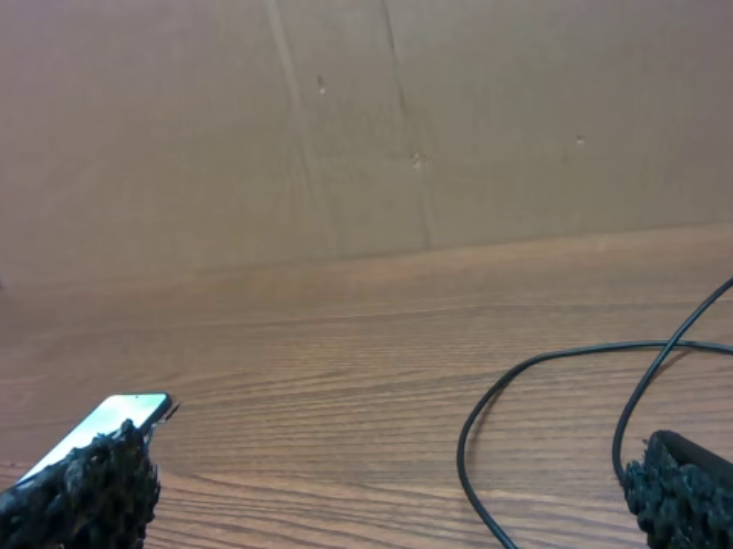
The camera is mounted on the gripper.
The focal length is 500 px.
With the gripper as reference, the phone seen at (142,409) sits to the left.
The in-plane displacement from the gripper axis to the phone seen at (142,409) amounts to 9.4 in to the left and 8.9 in down.
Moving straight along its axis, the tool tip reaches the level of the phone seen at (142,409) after 11.0 in.
